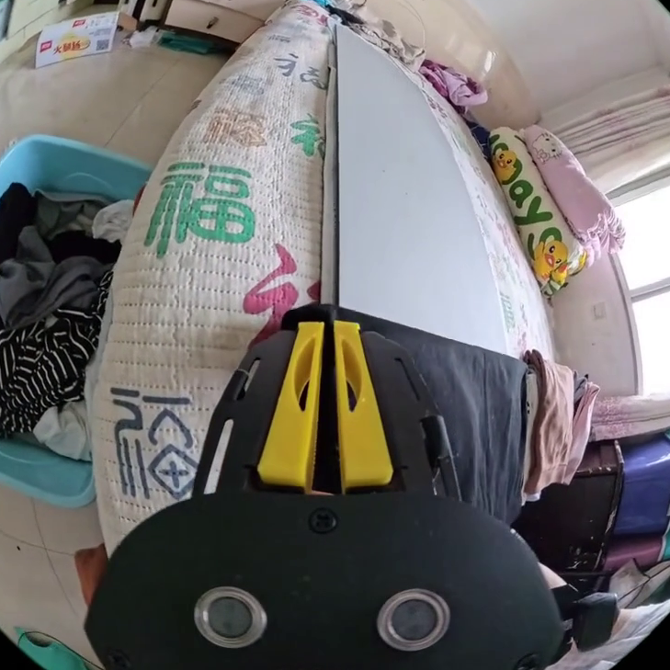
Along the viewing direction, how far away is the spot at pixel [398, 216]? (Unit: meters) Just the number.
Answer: 0.387
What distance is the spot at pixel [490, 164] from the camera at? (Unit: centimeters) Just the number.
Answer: 147.0
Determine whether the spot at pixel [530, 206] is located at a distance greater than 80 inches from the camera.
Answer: No.
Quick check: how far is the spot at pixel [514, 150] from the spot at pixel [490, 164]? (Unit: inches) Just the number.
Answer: 8.8
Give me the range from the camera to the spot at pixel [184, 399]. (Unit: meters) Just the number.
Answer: 0.181
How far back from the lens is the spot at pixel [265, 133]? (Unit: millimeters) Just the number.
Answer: 291
